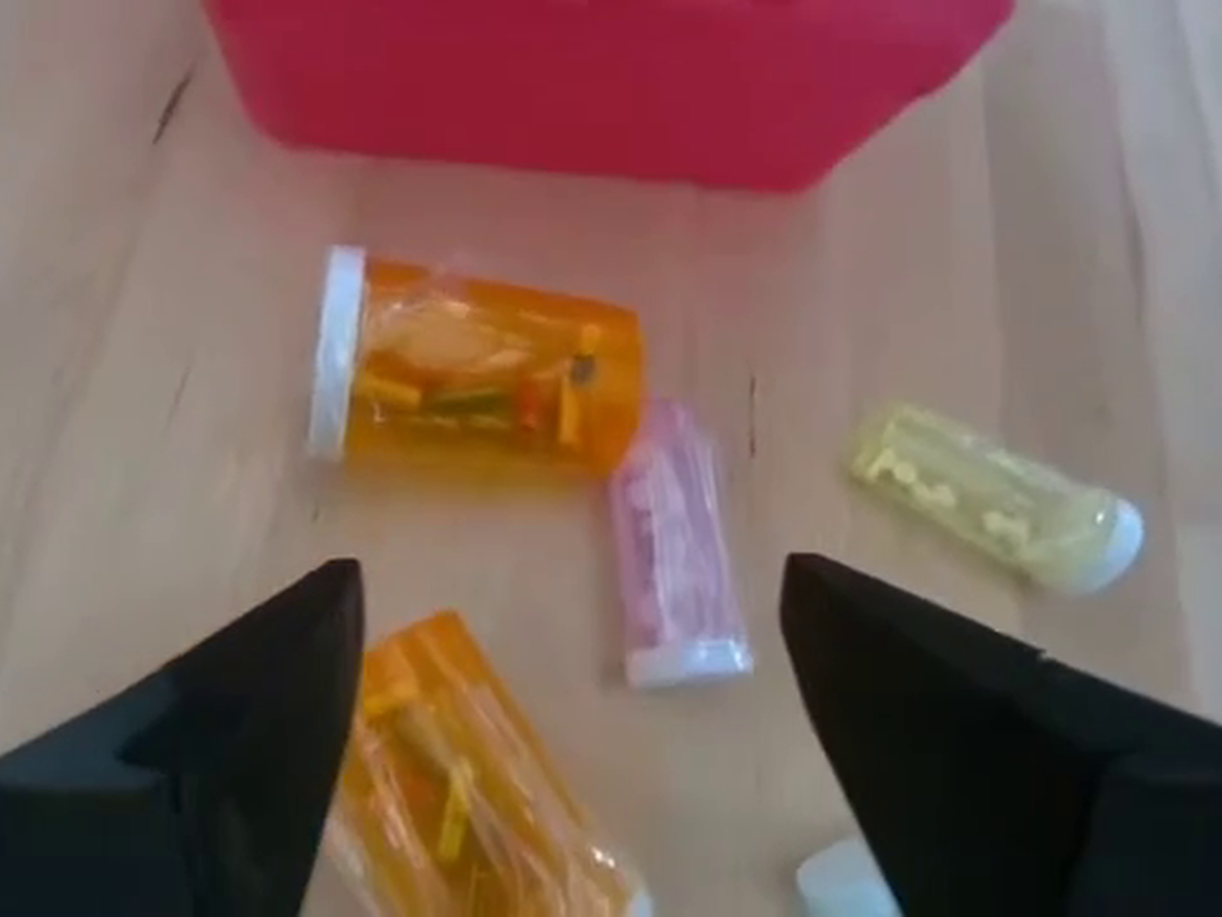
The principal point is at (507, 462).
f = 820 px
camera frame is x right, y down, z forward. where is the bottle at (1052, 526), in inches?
(5.2, 0.6, 7.7)

